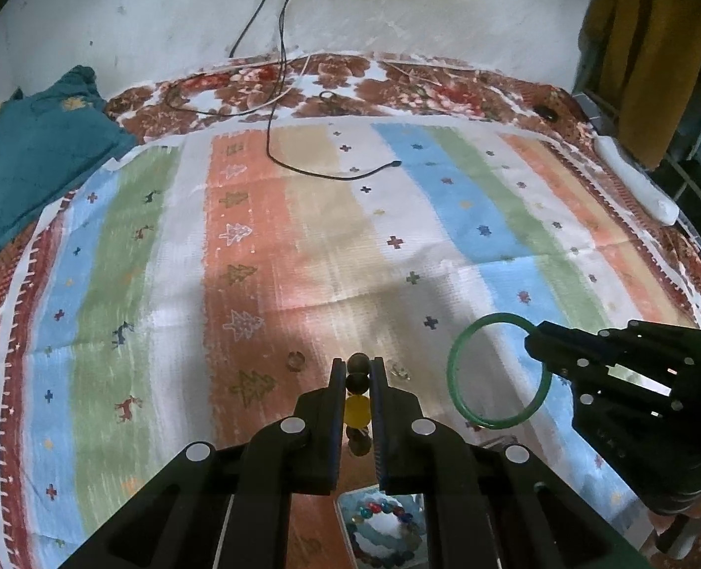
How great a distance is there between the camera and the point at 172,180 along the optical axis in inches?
16.30

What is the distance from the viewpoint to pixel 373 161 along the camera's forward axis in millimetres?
482

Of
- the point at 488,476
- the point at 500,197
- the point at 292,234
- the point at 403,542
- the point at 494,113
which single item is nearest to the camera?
the point at 488,476

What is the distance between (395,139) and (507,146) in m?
0.304

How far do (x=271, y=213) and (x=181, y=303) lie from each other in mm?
167

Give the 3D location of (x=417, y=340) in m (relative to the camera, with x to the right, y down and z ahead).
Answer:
(0.068, 0.057, 0.302)

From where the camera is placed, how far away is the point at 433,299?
0.330 metres

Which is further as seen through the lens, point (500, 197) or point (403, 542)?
point (500, 197)

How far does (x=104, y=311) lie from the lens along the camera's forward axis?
0.894ft

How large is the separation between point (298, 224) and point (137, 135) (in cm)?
49.7

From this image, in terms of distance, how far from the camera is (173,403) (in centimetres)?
23.1

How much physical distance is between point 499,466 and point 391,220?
0.362m

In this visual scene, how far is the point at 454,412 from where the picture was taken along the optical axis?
0.849 feet

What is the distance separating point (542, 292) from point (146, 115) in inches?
34.93

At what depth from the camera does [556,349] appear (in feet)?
0.479

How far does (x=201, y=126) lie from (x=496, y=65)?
1000 millimetres

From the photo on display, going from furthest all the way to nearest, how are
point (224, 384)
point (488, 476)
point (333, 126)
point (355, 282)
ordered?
point (333, 126) → point (355, 282) → point (224, 384) → point (488, 476)

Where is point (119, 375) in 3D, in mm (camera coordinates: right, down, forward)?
(-238, 90, 236)

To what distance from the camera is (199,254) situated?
0.334 metres

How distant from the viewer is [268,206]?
39.3 centimetres

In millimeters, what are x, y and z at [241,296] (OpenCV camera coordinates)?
(-115, 12, 308)

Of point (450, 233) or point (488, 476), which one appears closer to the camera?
point (488, 476)

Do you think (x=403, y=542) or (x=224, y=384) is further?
(x=224, y=384)
